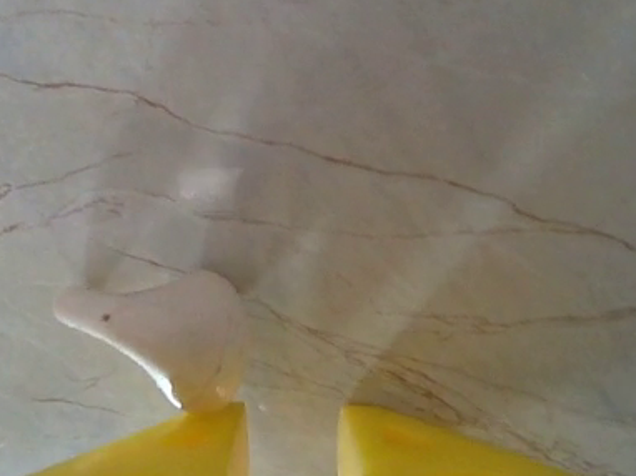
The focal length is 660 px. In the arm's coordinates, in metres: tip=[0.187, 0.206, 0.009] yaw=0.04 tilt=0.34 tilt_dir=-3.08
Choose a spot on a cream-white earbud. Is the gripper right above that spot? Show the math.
Cream-white earbud: pixel (165, 333)
Where the gripper would land: (296, 427)
Offset right in the picture: about -0.015 m
Offset up in the picture: about 0.019 m
Picture right, in the arm's axes = (cos(yaw), sin(yaw)) = (cos(0.04), sin(0.04)) = (0.999, 0.040)
Picture up, in the arm's axes = (-sin(yaw), cos(yaw)) = (-0.040, 0.999)
Move = offset right * picture right + offset up * picture up = -0.015 * (0.999, 0.040) + 0.019 * (-0.040, 0.999) = (-0.016, 0.018) m
Target = tip + move = (0.187, 0.206) + (-0.016, 0.018) = (0.171, 0.224) m
Distance to move = sqrt((-0.016)^2 + 0.018^2) = 0.024 m
Lined up (within 0.02 m)? 0.024 >= 0.02, so no
